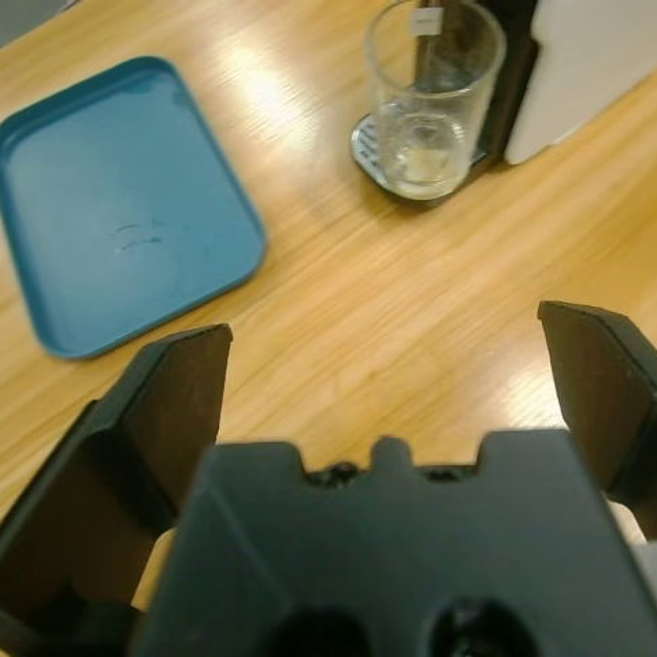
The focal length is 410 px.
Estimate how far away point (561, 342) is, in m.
0.110
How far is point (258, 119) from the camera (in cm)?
33.5
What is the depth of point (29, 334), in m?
0.283
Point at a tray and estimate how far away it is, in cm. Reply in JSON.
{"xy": [133, 225], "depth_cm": 30.5}
